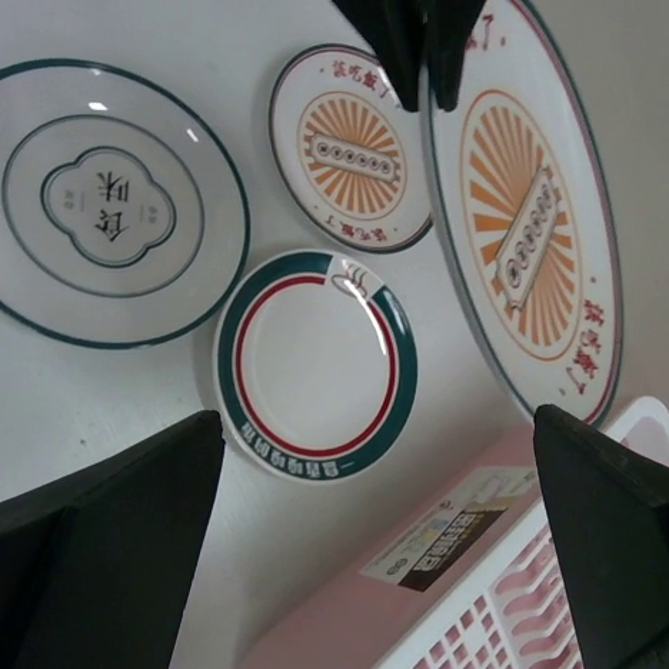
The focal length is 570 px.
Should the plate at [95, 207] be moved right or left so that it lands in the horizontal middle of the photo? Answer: right
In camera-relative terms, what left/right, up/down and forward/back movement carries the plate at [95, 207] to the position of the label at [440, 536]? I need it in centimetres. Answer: right 22.1 cm, then down 22.4 cm, then forward 5.7 cm
